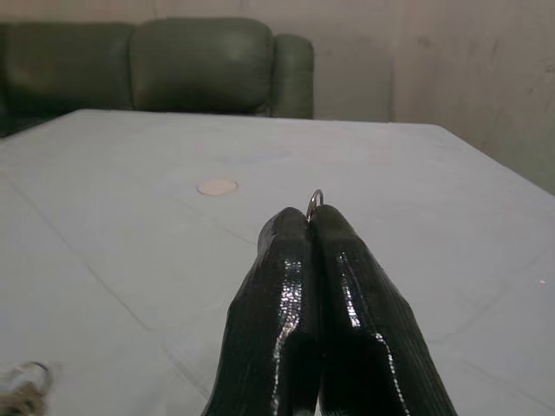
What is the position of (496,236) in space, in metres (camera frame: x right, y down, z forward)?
(0.203, 0.028, 0.322)

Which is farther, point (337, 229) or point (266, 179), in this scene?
point (266, 179)

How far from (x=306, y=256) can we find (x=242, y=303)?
16mm

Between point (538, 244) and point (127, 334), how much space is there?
33.8 cm

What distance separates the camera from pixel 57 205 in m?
0.35

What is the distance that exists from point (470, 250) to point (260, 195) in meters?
0.21

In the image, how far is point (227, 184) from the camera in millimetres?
417

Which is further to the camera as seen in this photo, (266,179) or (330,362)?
(266,179)

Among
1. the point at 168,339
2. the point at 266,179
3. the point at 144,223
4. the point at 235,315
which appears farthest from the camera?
the point at 266,179

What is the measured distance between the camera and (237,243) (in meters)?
0.30

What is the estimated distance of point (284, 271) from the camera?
6.6cm

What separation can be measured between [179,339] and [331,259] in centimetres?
16.4

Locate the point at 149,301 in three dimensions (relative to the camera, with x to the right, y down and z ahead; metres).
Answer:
(-0.082, 0.063, 0.232)

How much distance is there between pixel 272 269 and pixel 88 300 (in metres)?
0.21

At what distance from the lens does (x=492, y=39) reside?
87.4 centimetres

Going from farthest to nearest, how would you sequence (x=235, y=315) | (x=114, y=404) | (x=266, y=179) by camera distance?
(x=266, y=179), (x=114, y=404), (x=235, y=315)

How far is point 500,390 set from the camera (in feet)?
0.58

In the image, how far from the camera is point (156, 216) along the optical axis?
340mm

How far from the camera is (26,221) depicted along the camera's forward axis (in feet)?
1.06

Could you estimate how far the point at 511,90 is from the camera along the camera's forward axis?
0.80m

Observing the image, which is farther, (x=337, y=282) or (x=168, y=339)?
(x=168, y=339)

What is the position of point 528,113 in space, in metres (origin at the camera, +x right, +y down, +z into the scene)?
(0.544, -0.196, 0.753)

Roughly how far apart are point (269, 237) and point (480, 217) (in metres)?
0.35
